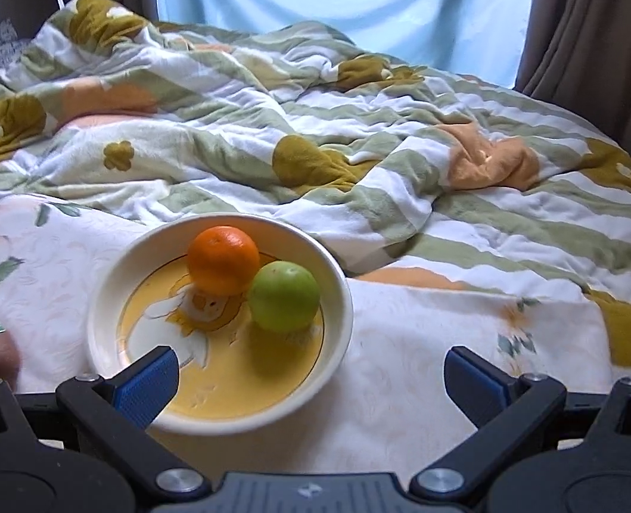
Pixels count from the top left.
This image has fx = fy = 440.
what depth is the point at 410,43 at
From the viewpoint of this photo, the point at 410,43 is 131.7 cm away.
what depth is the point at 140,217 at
From the viewpoint of this photo, the point at 140,217 is 68.1 cm away.
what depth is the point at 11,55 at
From the viewpoint of this photo, the point at 11,55 is 102.6 cm away.
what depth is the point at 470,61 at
From the viewpoint of this photo, the point at 470,61 is 130.7 cm away.
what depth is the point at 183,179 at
From the viewpoint of this photo, the point at 183,179 is 75.2 cm away.
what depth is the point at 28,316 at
From the viewpoint of this photo, the point at 28,316 is 32.7 cm away.
